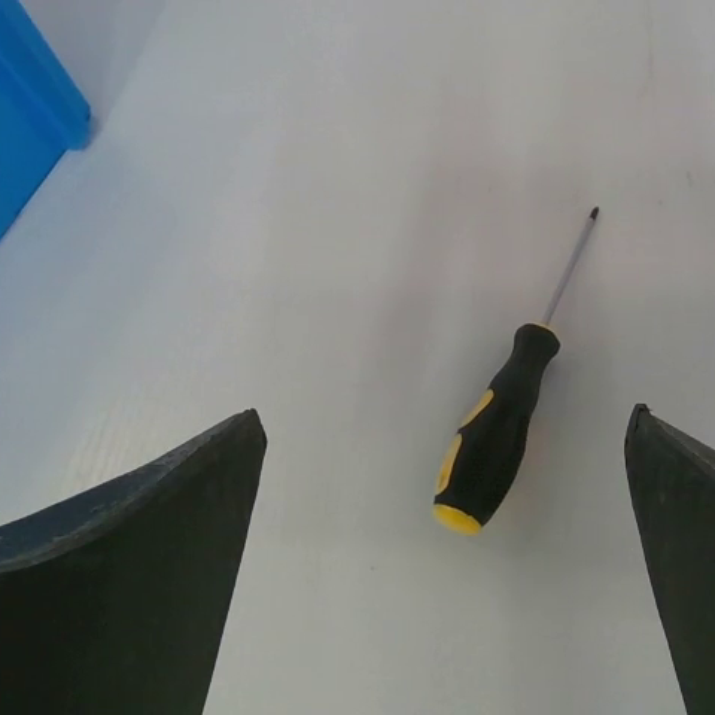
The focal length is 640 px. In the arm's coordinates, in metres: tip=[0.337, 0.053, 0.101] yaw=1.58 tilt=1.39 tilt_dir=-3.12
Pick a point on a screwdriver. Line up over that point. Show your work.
Screwdriver: pixel (498, 423)
Where the gripper would land: (460, 503)
Gap right in the picture ~ 0.013 m
Gap up in the picture ~ 0.028 m
Picture right, in the arm's axes = (cos(yaw), sin(yaw)) = (cos(1.58), sin(1.58)) = (-0.009, 1.000)
Picture up, in the arm's axes = (-sin(yaw), cos(yaw)) = (-1.000, -0.009)
Move = gap right * picture right + gap up * picture up = 0.013 * (-0.009, 1.000) + 0.028 * (-1.000, -0.009) = (-0.028, 0.013) m
Target = tip + move = (0.337, 0.053) + (-0.028, 0.013) = (0.309, 0.066) m
Length of the move = sqrt((-0.028)**2 + 0.013**2) = 0.031 m
Lined up to begin with (within 0.02 m)? 0.031 >= 0.02, so no
